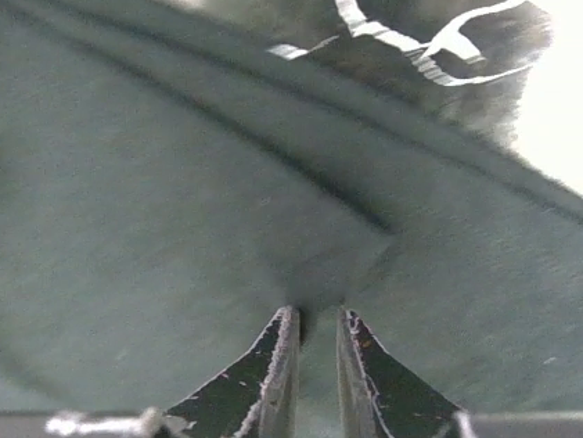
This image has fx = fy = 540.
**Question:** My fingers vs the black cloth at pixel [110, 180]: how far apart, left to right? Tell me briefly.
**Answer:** It comes to 2.3 inches left.

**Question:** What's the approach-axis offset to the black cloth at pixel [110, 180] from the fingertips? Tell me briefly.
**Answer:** It's 1.3 inches.

